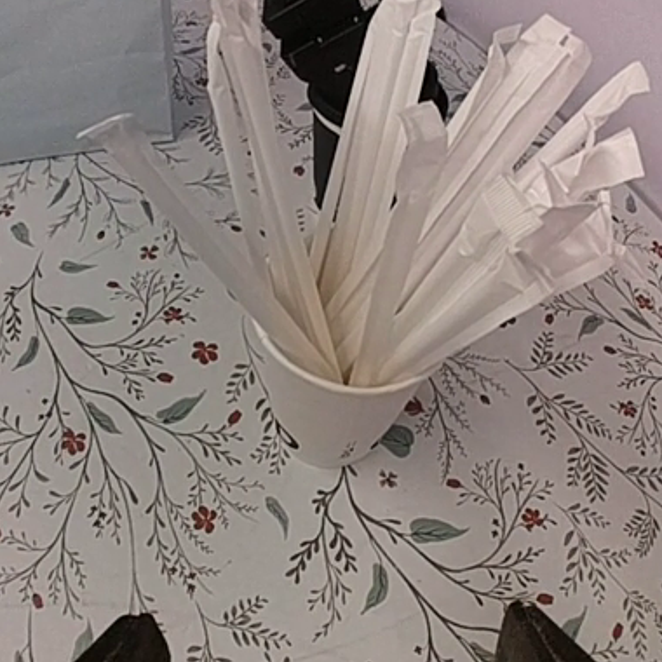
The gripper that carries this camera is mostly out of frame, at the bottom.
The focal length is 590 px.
Q1. Does the end effector have to travel left to line up with the bag seen at [28, 30]? (Y/N)
A1. Y.

Q2. Forward distance along the approach axis, fingertips to the bag seen at [28, 30]? Give it in cm. Round it. Leave out the unit.
A2. 35

Q3. Checking: how far is the cup seen at [335, 422] from my camera right now? Give it in cm. Round it. Leave out the unit.
A3. 26

Q4. Does the hand have to go higher or lower in its camera image to point at the bag seen at [28, 30]?
A4. up

